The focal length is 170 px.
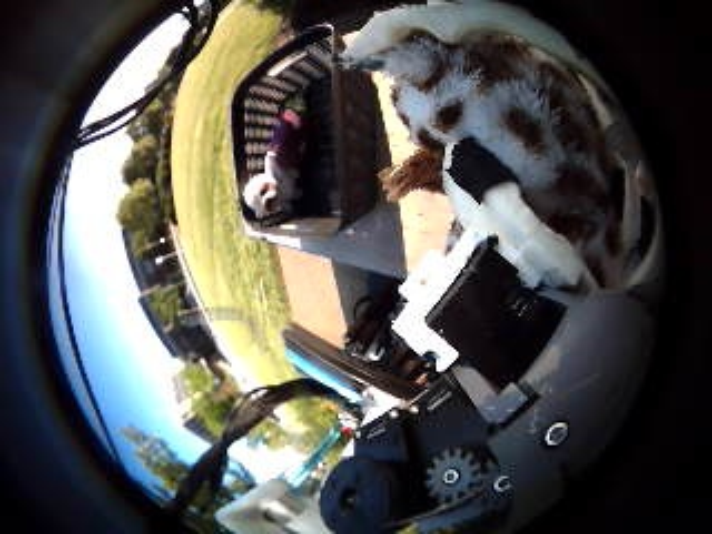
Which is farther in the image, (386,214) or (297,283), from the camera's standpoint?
(297,283)

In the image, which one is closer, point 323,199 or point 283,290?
point 323,199

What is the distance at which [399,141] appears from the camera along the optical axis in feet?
0.835

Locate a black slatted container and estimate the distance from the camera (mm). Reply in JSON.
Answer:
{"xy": [345, 121], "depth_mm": 179}

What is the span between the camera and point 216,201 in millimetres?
2009

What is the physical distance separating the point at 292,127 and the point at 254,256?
6.132 feet

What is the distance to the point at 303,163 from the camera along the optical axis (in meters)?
0.367

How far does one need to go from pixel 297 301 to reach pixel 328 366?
1.492 metres

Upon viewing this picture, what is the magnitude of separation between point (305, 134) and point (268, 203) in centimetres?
17.1

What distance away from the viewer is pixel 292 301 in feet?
5.737

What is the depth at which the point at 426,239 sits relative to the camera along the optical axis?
30.7 cm

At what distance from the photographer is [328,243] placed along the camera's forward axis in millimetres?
439

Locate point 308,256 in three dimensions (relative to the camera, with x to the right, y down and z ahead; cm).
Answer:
(-37.1, -4.9, 133.1)

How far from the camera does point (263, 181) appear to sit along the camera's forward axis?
12.30 inches

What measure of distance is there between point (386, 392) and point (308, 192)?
464 mm

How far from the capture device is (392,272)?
37.8 centimetres

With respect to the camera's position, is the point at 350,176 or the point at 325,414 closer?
the point at 350,176

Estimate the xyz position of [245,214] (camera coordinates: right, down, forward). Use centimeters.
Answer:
(-25.9, -11.6, 35.3)
